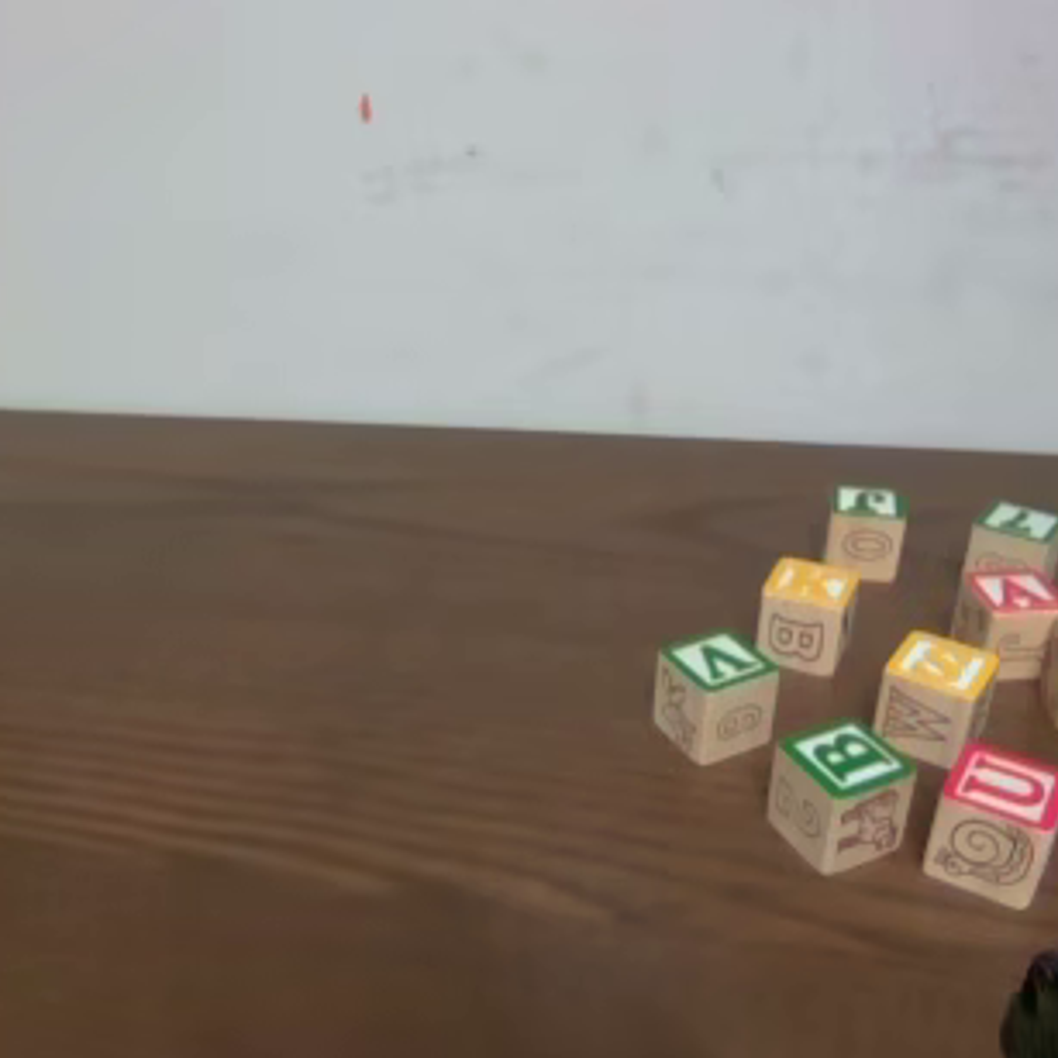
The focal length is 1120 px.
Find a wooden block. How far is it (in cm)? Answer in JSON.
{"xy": [1004, 804], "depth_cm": 31.1}
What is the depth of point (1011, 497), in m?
0.535
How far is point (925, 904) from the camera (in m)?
0.320
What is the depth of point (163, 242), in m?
0.620
